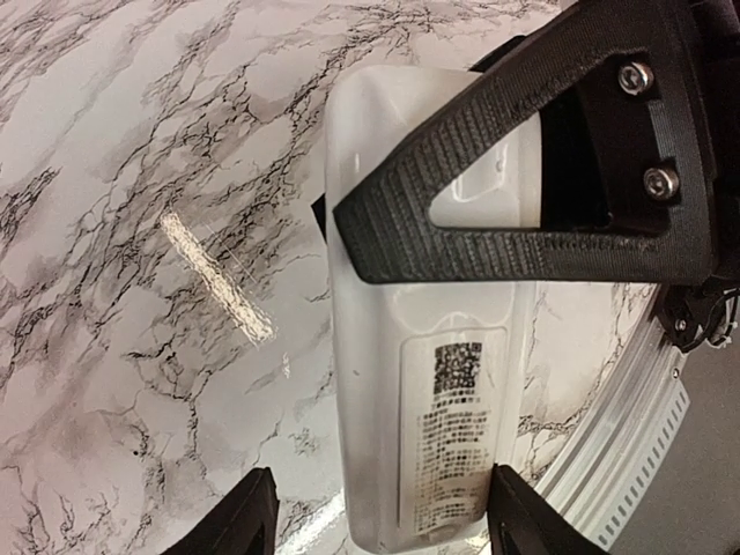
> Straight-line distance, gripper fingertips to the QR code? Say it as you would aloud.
Forty-three millimetres.
